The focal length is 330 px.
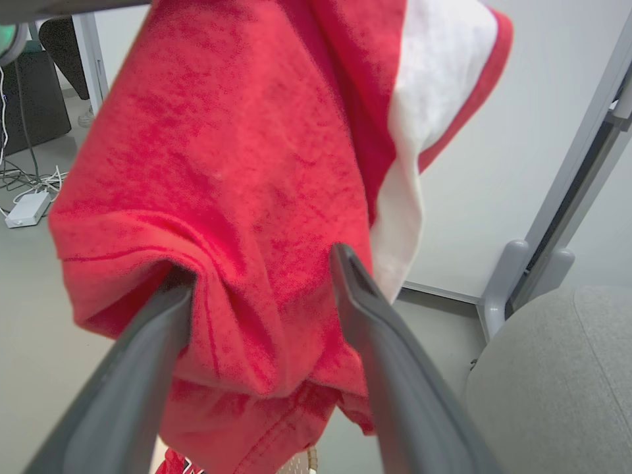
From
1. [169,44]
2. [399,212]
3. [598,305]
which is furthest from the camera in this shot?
[598,305]

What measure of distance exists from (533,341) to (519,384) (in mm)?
52

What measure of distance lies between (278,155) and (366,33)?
41mm

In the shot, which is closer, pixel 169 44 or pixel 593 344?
pixel 169 44

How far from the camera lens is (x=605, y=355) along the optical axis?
0.322 meters

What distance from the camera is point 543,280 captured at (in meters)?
0.709

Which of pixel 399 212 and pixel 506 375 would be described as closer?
pixel 399 212

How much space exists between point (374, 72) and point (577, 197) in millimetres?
691

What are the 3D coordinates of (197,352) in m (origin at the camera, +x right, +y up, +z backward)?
(-0.033, -0.032, -0.085)

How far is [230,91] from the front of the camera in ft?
0.269

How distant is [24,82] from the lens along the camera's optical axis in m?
1.397

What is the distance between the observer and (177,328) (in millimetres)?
75

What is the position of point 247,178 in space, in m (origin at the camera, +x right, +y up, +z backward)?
(-0.019, 0.016, -0.085)

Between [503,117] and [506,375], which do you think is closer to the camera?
[506,375]

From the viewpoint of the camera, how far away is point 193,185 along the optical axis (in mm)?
80

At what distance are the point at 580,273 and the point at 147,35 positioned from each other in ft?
2.772

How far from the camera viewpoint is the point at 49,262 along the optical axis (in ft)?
2.662

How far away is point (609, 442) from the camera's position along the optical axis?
263 millimetres

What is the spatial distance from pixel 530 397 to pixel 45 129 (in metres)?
2.259

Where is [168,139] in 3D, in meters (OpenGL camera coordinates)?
(-0.038, 0.026, -0.079)

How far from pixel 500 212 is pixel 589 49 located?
0.286 m

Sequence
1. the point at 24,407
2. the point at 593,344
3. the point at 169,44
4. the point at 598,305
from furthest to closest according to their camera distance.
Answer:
the point at 24,407, the point at 598,305, the point at 593,344, the point at 169,44

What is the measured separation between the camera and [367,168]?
116mm
